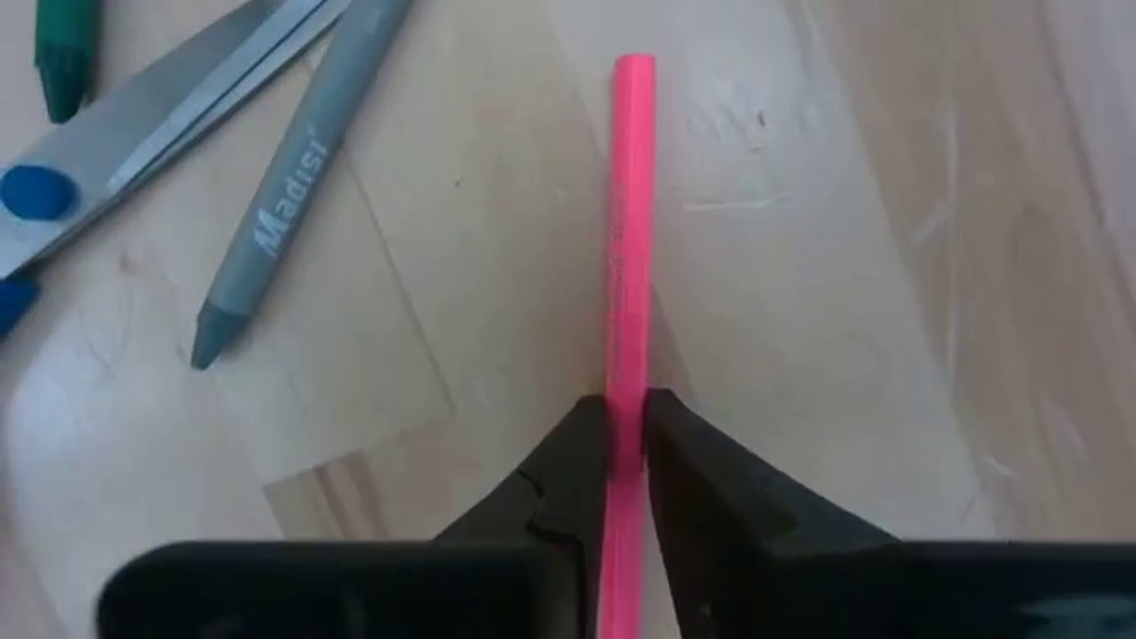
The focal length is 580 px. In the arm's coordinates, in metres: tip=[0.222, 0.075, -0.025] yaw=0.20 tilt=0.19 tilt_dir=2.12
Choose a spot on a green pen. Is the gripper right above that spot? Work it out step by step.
Green pen: pixel (54, 63)
Going straight down, the gripper lands at: (625, 421)
Gap right in the image ≈ -0.093 m
Gap up in the image ≈ 0.063 m
Image right, in the arm's axes = (cos(yaw), sin(yaw)) = (cos(0.20), sin(0.20)) = (0.980, 0.199)
Image up, in the arm's axes = (-sin(yaw), cos(yaw)) = (-0.199, 0.980)
Move = gap right × image right + gap up × image up = -0.093 × (0.980, 0.199) + 0.063 × (-0.199, 0.980) = (-0.104, 0.043) m
New position = tip + move = (0.222, 0.075) + (-0.104, 0.043) = (0.118, 0.118) m
Distance to move = √((-0.104)² + 0.043²) = 0.113 m
Lined up (within 0.02 m)? 0.113 ≥ 0.02, so no
